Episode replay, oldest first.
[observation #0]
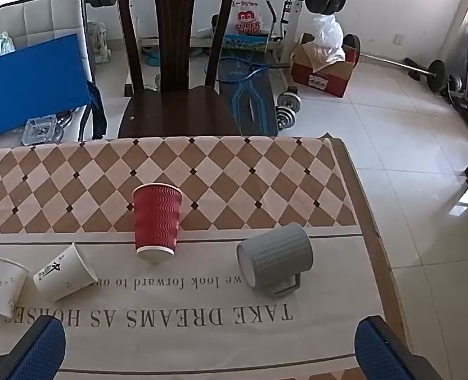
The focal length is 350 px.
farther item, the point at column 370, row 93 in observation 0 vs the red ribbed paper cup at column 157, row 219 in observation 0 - The point at column 370, row 93 in observation 0.
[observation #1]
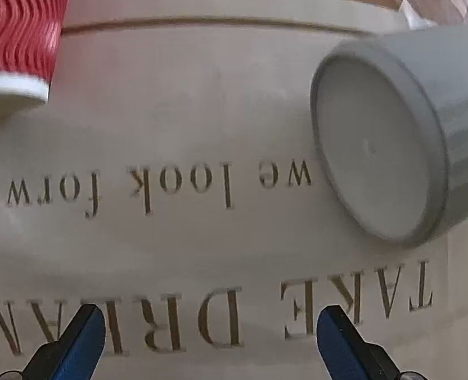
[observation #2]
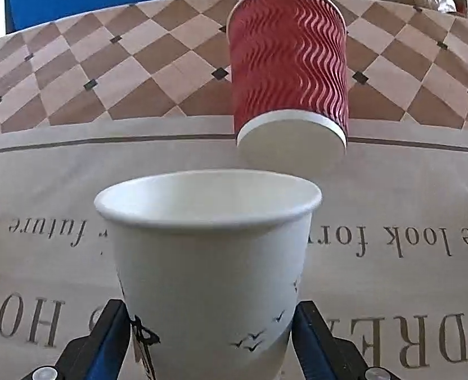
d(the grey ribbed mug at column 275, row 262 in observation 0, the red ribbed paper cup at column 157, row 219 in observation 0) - 0.2 m.
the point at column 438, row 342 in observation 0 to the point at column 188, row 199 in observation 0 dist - 1.3 m.
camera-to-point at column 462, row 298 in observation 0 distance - 1.4 m.
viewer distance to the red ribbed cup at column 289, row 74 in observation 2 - 0.2 m.
